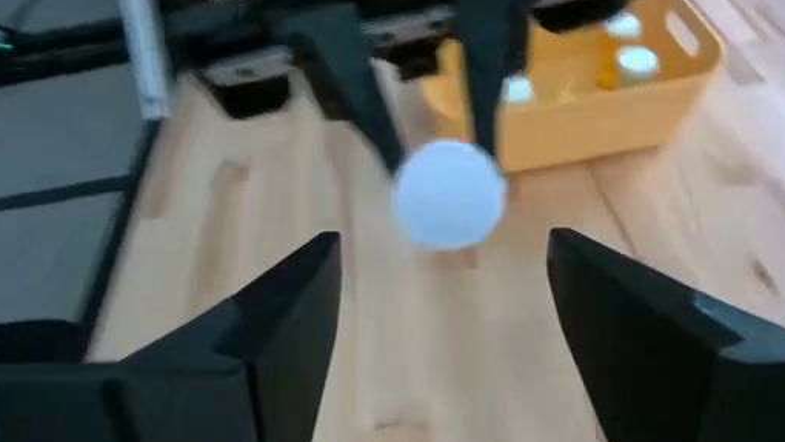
**left or right: which way does the white cap at <450, 184> go to reach the bottle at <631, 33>?**
Right

**Which is it in the photo: is the white cap at <450, 184> to the left or to the right of the yellow bin at <584, 120>?**
Left

**i'm wondering: would 0.17 m forward take the fingertips past the yellow bin at <584, 120>? Write 1 for yes and 0 for no.**
0

**Assuming the bottle stays put, should the yellow bin at <584, 120> be carried down or up in the picture to reach it?**
Up

**Suppose the yellow bin at <584, 120> doesn't move. Would the white cap at <450, 184> have to travel farther from the camera or closer to the camera to reach it?**
Farther

